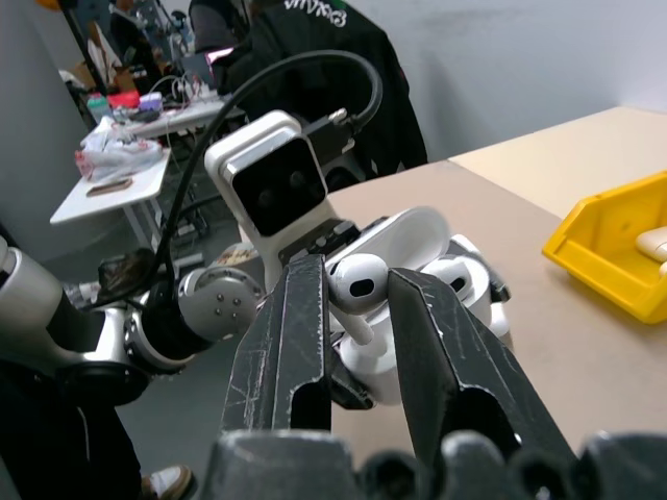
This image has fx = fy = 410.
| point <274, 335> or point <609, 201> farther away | Point <609, 201> |
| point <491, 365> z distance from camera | 6 centimeters |
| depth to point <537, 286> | 40 centimeters |
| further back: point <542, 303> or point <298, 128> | Point <542, 303> |
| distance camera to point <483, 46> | 113 centimeters |
